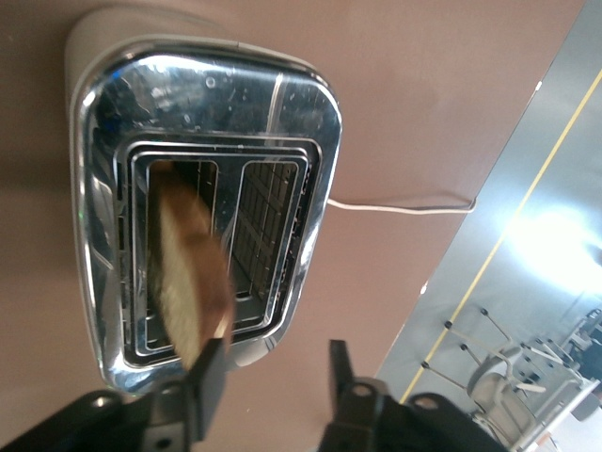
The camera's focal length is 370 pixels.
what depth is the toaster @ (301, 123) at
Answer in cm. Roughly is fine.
approx. 21 centimeters
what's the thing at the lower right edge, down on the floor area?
It looks like an office chair with a light-coloured frame, next to some other furniture.
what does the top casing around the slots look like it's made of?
It looks like shiny, polished metal.
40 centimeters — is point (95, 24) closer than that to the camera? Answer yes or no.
yes
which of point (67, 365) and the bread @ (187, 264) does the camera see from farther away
point (67, 365)
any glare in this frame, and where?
Yes, a bright glare on the floor at the right.
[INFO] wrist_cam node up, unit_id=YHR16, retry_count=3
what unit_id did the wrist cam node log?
unit_id is YHR16
